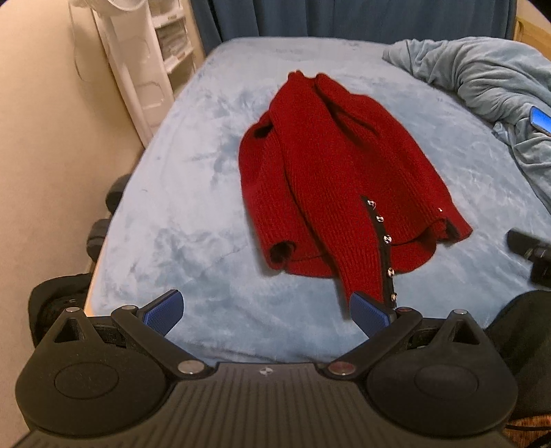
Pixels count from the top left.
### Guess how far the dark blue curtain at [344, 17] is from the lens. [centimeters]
Around 99.2 cm.

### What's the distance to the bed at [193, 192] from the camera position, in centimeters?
Depth: 42.6 cm.

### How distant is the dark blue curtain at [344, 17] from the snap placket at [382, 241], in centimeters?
It's about 138.8 cm.

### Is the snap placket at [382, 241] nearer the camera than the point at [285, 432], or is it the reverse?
Closer: the point at [285, 432]

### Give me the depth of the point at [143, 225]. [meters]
It's roughly 0.389 m from the lens.

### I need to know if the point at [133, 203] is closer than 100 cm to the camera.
yes

